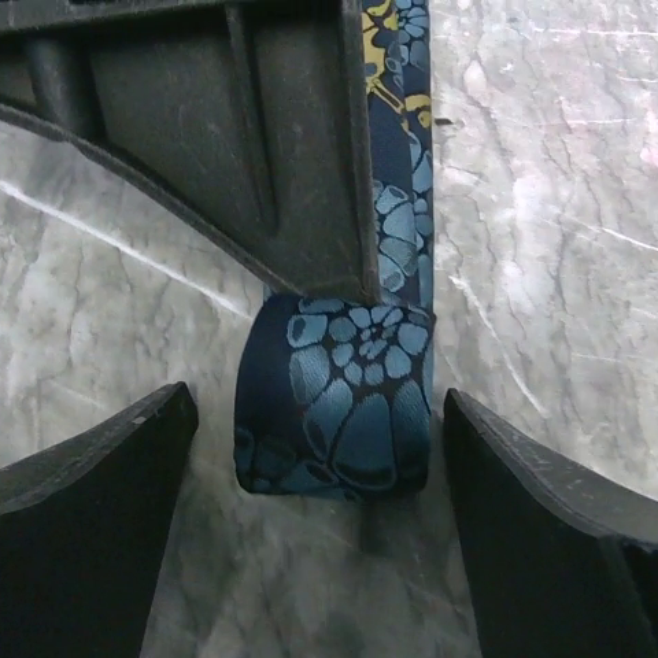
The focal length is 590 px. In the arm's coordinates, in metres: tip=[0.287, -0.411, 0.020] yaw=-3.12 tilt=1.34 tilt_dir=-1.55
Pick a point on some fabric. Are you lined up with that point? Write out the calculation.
Fabric: at (335, 377)
Going straight down, the gripper lands at: (316, 409)
Gap right in the picture ≈ 0.005 m
Gap up in the picture ≈ -0.006 m (measured in the arm's xy plane; from this camera angle, the point appears above the landing spot)
Picture right, in the arm's axes = (cos(yaw), sin(yaw)) = (cos(-3.12), sin(-3.12)) = (-1.000, -0.022)
Picture up, in the arm's axes = (-sin(yaw), cos(yaw)) = (0.022, -1.000)
Move = gap right * picture right + gap up * picture up = 0.005 * (-1.000, -0.022) + (-0.006) * (0.022, -1.000) = (-0.005, 0.006) m
Target = tip + move = (0.287, -0.411) + (-0.005, 0.006) = (0.282, -0.405) m
Length of the move = sqrt((-0.005)^2 + 0.006^2) = 0.008 m
Lined up (within 0.02 m)? 0.008 < 0.02, so yes
